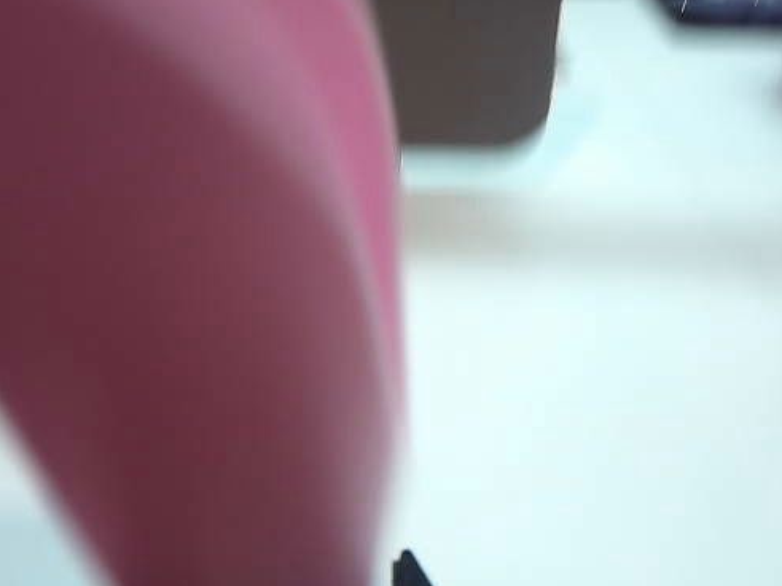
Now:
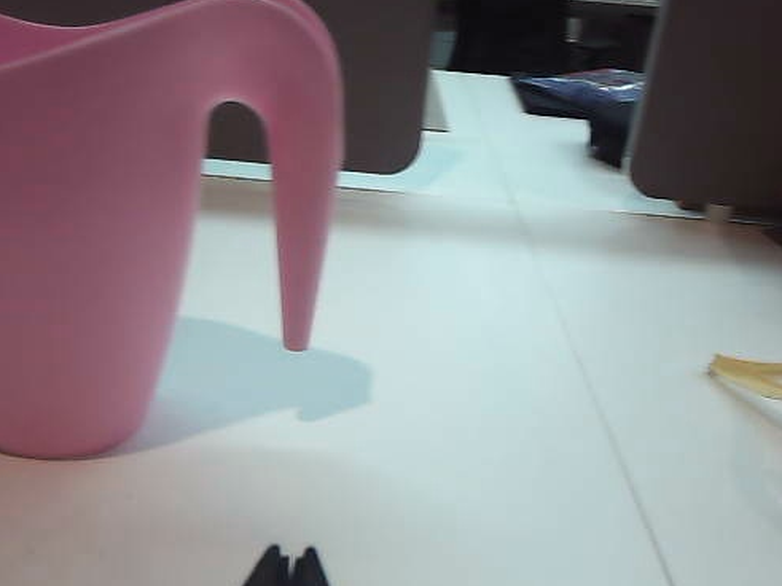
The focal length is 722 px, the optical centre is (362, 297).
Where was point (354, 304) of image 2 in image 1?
[454, 470]
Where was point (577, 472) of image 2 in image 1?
out of view
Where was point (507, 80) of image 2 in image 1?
out of view
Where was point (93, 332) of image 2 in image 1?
out of view
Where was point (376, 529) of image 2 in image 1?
out of view
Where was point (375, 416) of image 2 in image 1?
out of view
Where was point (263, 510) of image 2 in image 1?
out of view
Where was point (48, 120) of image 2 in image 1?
out of view
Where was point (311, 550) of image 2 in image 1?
on the gripper
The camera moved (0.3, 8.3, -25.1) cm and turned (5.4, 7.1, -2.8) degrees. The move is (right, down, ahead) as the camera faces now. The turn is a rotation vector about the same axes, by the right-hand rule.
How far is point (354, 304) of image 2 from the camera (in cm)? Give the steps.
Match in image 1: (454, 470)
Lens distortion: small
Corrected for the turn = (454, 470) rotated by (-5.4, -7.1, 2.8) degrees = (355, 545)
Shift in y = 545 - 304 = 241 px
Pixels from centre = 545 - 297 = 248 px
Depth = (focal length * move down - pixels from centre * move ahead) / shift = (722 * 8.3 - 248 * (-25.1)) / 241 = (5992.6 - (-6224.8)) / 241 = 12217.4 / 241 = 50.7 cm
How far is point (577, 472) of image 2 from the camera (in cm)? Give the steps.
Match in image 1: out of view, so can't triangulate
Depth by eye ≈ 37.0 cm
